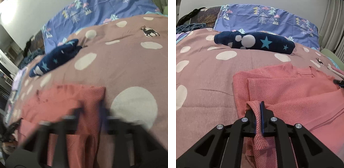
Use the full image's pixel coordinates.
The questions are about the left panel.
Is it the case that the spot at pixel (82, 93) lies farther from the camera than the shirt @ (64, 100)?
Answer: no
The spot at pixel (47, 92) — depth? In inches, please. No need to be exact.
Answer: 10 in from the camera.
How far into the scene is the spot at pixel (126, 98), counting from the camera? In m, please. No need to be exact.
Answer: The depth is 0.10 m.
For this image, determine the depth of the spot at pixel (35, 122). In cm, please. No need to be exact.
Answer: I'd say 19 cm.
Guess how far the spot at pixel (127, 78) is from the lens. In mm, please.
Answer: Depth: 115 mm.
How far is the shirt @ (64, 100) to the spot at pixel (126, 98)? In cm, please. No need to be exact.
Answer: 12 cm
